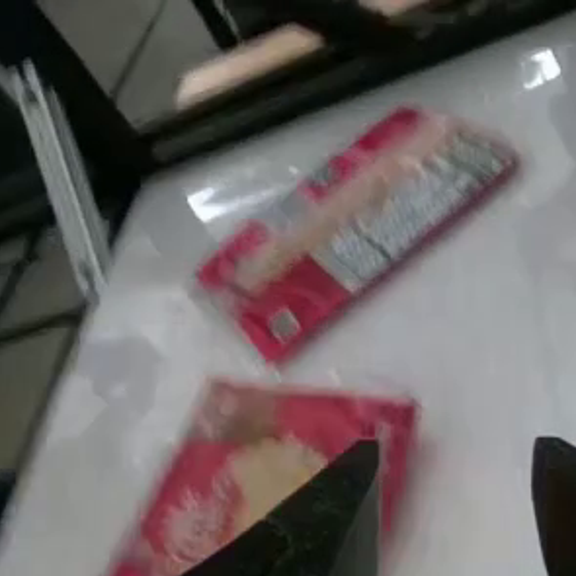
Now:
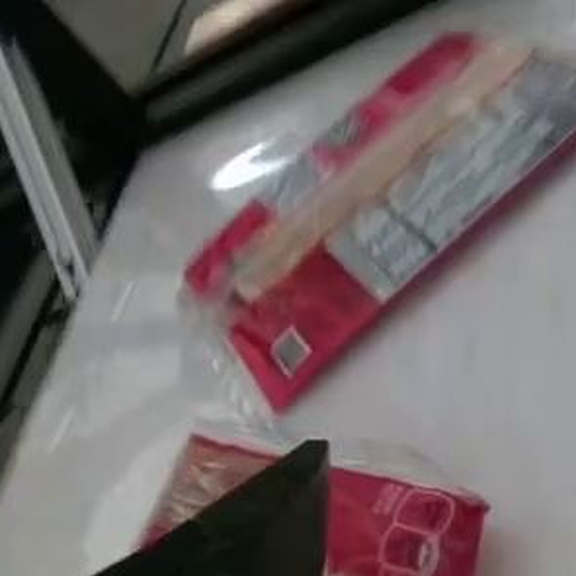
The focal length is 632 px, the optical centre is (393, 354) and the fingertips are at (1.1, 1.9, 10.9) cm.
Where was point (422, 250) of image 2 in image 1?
[381, 259]
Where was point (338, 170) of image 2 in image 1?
[320, 203]
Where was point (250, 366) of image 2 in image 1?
[251, 334]
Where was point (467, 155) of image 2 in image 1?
[413, 196]
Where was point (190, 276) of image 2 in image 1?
[201, 276]
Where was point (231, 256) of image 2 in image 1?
[236, 262]
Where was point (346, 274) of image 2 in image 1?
[326, 274]
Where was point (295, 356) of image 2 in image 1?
[286, 328]
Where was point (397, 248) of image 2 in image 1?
[363, 257]
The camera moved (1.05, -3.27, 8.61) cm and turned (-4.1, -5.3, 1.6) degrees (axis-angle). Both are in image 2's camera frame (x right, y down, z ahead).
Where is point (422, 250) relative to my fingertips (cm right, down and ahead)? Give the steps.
Match in image 1: (381, 259)
Lens distortion: small
Corrected for the turn = (381, 259) rotated by (4.1, 5.3, -1.6) degrees = (436, 211)
Parallax in y = 211 − 250 = -39 px
Pixels from centre = 211 − 354 = -143 px
Depth = (focal length × move down − pixels from centre × move ahead) ÷ parallax = (632 × (-3.27) − (-143) × 8.61) ÷ (-39) = (-2066.64 − (-1231.23)) ÷ (-39) = -835.41 ÷ (-39) = 21.4 cm
Right of the camera = (x − centre x) × depth ÷ focal length = (422 − 393) × 21.4 ÷ 632 = 1.0 cm
Down from the camera = (y − centre y) × depth ÷ focal length = (250 − 354) × 21.4 ÷ 632 = -3.5 cm
Offset = (right, down, depth) − fingertips = (1.0, -3.5, 21.4) − (1.1, 1.9, 10.9) = (-0.1, -5.4, 10.5) cm
If I closed now, would that point be between the fingertips? no
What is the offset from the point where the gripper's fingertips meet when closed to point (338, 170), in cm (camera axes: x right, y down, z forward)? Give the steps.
Match in image 1: (320, 203)
Lens distortion: small
Corrected for the turn = (320, 203) rotated by (4.1, 5.3, -1.6) degrees = (373, 157)
Parallax in x = 373 − 338 = 35 px
Pixels from centre = 373 − 393 = -20 px
Depth = (focal length × move right − pixels from centre × move ahead) ÷ parallax = (632 × 1.05 − (-20) × 8.61) ÷ 35 = (663.6 − (-172.2)) ÷ 35 = 835.8 ÷ 35 = 23.9 cm
Right of the camera = (x − centre x) × depth ÷ focal length = (338 − 393) × 23.9 ÷ 632 = -2.1 cm
Down from the camera = (y − centre y) × depth ÷ focal length = (170 − 354) × 23.9 ÷ 632 = -7.0 cm
Offset = (right, down, depth) − fingertips = (-2.1, -7.0, 23.9) − (1.1, 1.9, 10.9) = (-3.2, -8.9, 13.0) cm
If I closed now, would that point be between the fingertips? no
